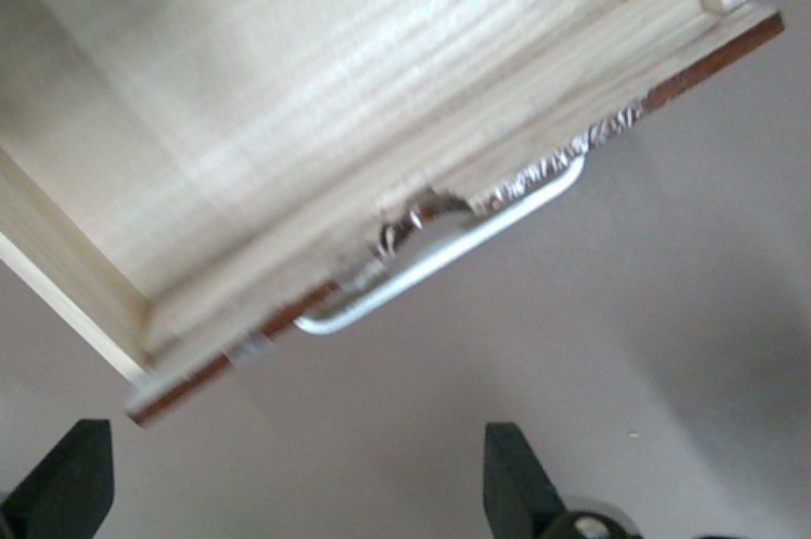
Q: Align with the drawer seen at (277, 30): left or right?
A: Left for the drawer seen at (277, 30).
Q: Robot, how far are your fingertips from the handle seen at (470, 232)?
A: That's about 0.156 meters.
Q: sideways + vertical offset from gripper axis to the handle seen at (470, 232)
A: It's 0.070 meters to the right and 0.043 meters up in the gripper's frame.
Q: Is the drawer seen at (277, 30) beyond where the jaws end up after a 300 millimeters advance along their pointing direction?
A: no
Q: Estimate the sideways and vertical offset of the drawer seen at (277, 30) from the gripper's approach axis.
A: To center the drawer seen at (277, 30) on the tool axis, the gripper moves 0.019 meters to the left and 0.137 meters up.
